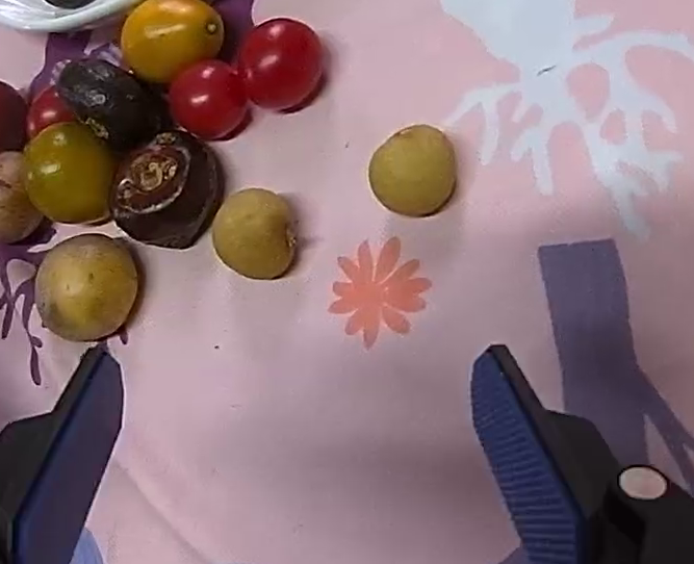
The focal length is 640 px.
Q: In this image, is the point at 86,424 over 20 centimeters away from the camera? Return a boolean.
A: false
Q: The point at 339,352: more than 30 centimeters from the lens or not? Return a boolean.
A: false
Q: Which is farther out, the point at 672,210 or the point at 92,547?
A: The point at 92,547 lies farther out.
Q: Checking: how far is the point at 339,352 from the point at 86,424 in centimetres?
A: It comes to 10.7 centimeters.
